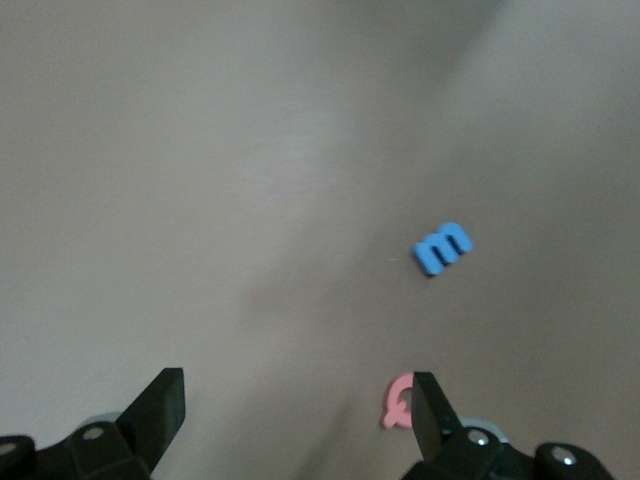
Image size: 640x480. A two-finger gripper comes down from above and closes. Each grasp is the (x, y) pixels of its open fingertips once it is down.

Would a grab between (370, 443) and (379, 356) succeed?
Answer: No

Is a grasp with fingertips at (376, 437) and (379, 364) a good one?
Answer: No

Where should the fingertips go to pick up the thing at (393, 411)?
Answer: [[393, 341], [393, 459]]

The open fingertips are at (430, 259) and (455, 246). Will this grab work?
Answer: No

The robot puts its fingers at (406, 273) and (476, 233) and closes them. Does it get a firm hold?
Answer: Yes

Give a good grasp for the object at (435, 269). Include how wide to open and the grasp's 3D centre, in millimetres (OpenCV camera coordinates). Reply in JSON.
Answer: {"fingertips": [[421, 219], [458, 277]], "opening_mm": 47, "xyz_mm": [80, 3, 264]}

